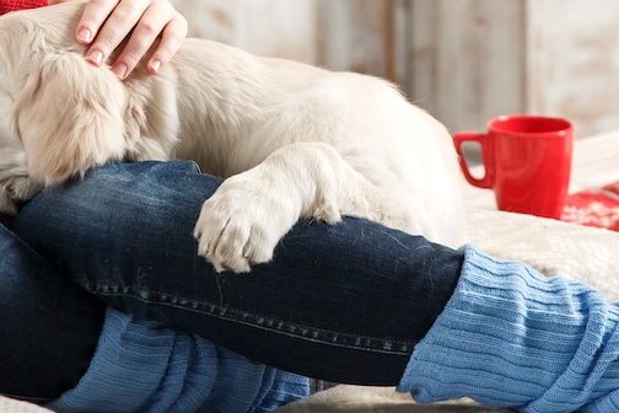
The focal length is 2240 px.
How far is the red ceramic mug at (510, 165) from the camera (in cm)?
203.9
